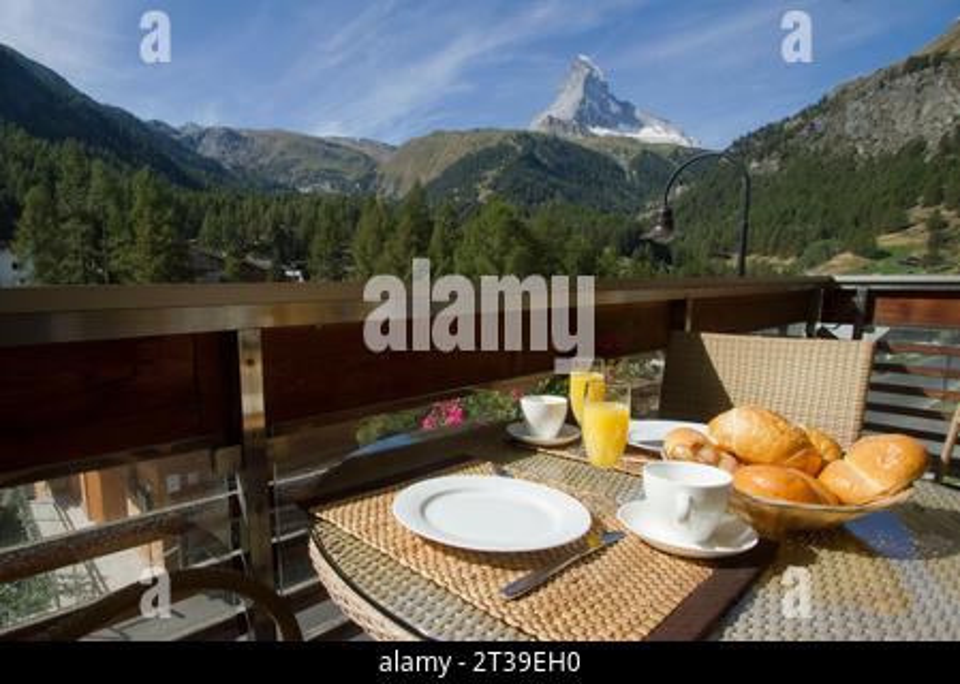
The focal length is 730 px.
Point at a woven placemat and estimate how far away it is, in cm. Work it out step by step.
Location: (554, 605)
Opposite edges: (315, 511), (674, 605)
Size in the image = √((674 - 315)² + (605 - 511)²) = 371 px
Real size ≈ 35.9 cm
Depth = focal length × real size / size in the image = 730 × 35.9 / 371 = 70.6 cm
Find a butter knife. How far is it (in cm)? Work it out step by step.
Location: (559, 565)
Opposite edges: (503, 597), (623, 533)
Size in the image = √((623 - 503)² + (597 - 533)²) = 136 px
Real size ≈ 12.8 cm
Depth = focal length × real size / size in the image = 730 × 12.8 / 136 = 68.7 cm
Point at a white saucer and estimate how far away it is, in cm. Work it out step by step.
Location: (710, 548)
Opposite edges: (616, 516), (753, 546)
Size in the image = √((753 - 616)² + (546 - 516)²) = 140 px
Real size ≈ 15.2 cm
Depth = focal length × real size / size in the image = 730 × 15.2 / 140 = 79.3 cm
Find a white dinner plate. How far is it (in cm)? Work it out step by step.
Location: (490, 514)
Opposite edges: (394, 505), (589, 522)
Size in the image = √((589 - 394)² + (522 - 505)²) = 196 px
Real size ≈ 22.5 cm
Depth = focal length × real size / size in the image = 730 × 22.5 / 196 = 83.8 cm
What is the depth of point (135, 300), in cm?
94.9
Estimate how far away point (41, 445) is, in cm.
93.7
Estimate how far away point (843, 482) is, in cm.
83.1
